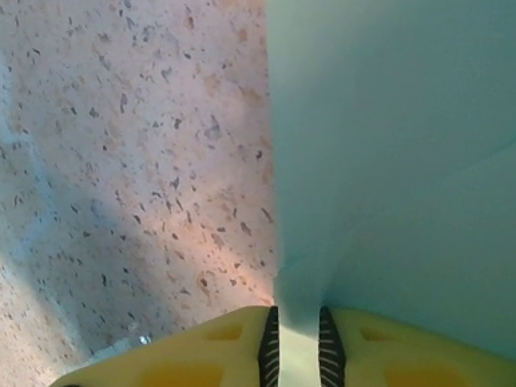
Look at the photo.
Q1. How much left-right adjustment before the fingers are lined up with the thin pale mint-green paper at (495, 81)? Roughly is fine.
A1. Should be 0.02 metres right.

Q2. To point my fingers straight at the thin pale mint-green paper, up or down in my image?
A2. Up in the wrist-cam view.

